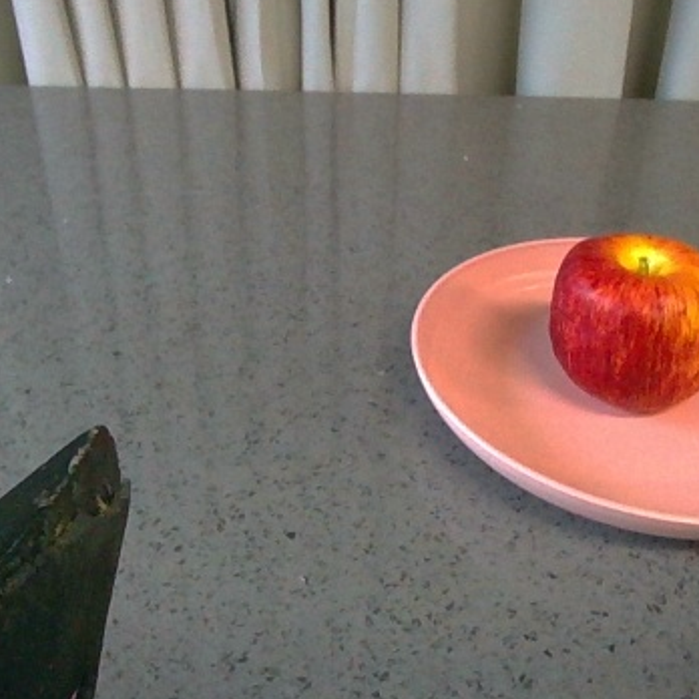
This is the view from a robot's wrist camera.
Query: If the goal is to get the apple nearer the photo's vertical midline, should I tap its left or right side?
a: left
b: right
Result: b
Query: Suppose the image were accidentally flipped left-to-right. On which side of centre would the apple then be, left or right?
a: right
b: left
Result: b
